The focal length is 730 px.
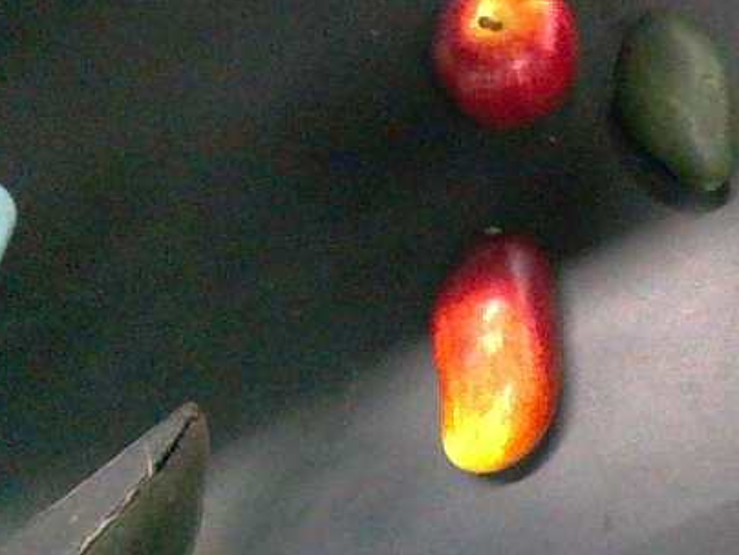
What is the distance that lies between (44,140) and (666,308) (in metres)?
0.46

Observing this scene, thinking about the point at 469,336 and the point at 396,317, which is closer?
the point at 469,336

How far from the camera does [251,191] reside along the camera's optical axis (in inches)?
19.01

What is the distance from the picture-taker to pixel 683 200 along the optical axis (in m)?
0.38

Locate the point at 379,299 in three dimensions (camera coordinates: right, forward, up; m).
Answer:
(0.007, 0.426, -0.013)

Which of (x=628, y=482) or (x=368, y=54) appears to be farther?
(x=368, y=54)

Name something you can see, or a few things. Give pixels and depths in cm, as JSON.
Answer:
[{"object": "dark green avocado-like fruit", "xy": [675, 97], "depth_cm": 34.7}, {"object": "apple", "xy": [505, 46], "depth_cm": 36.7}]

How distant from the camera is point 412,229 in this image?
431 millimetres

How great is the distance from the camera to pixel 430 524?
379 millimetres

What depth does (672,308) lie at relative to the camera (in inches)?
14.35

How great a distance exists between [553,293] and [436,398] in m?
0.09

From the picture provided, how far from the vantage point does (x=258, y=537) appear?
1.358 ft

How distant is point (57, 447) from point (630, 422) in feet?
1.16

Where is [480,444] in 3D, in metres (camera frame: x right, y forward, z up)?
(0.053, 0.347, -0.080)

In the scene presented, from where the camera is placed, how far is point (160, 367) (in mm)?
471

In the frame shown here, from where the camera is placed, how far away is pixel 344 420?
414 mm

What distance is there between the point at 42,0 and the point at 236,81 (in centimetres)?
21.5

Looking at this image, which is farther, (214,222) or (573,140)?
(214,222)
